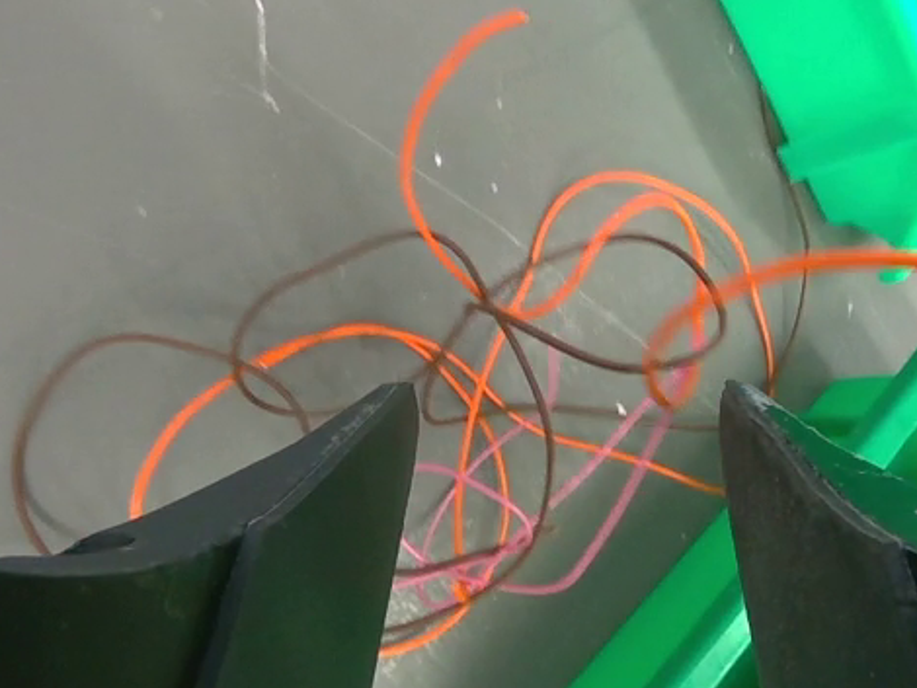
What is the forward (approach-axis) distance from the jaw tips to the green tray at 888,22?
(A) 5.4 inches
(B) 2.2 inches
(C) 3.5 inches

A

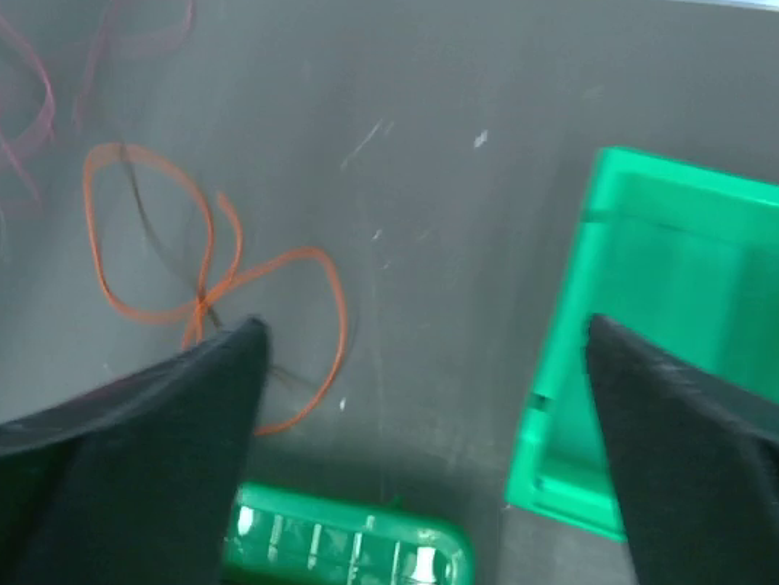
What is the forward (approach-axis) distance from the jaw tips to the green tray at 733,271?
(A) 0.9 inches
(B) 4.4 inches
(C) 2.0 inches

B

